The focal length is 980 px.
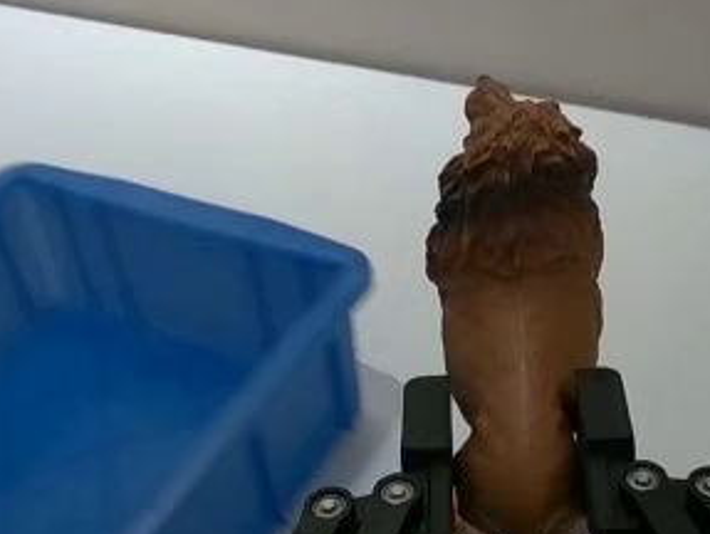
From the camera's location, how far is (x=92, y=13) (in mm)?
706

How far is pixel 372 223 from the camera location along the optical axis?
1.613ft

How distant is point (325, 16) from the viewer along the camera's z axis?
0.612 m

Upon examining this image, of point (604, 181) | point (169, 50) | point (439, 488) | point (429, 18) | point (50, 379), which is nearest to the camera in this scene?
point (439, 488)

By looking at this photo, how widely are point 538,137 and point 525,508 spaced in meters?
0.063

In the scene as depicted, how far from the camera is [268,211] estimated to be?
20.11 inches

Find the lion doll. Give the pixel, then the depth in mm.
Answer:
(513, 255), 167 mm

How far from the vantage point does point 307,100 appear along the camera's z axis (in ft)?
1.931

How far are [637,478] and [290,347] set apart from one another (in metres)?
0.187

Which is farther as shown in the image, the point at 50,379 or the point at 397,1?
the point at 397,1

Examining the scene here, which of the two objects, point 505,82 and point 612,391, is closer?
point 612,391

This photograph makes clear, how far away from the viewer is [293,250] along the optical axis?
1.200ft

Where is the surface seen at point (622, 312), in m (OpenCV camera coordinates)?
(0.117, 0.020, 0.421)

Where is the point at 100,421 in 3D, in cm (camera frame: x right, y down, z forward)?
(-9.8, 5.9, 40.7)

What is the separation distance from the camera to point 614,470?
15.5cm

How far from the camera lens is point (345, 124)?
0.563 m

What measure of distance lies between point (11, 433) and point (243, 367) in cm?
9.0

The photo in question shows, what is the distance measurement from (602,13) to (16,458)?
1.179 feet
